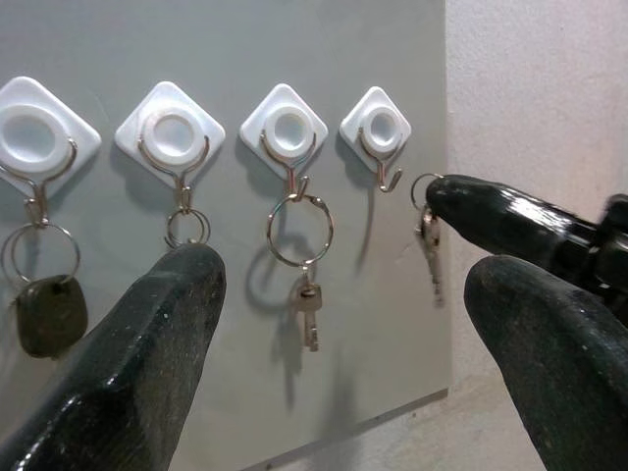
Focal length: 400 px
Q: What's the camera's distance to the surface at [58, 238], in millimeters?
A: roughly 179 millimeters
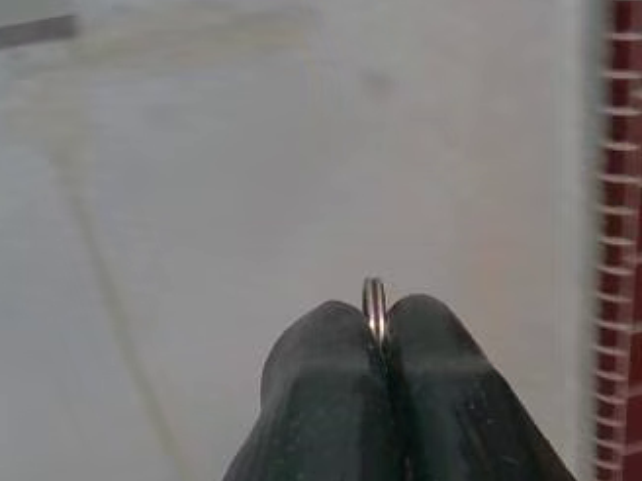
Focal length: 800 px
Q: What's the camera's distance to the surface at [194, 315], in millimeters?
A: roughly 495 millimeters
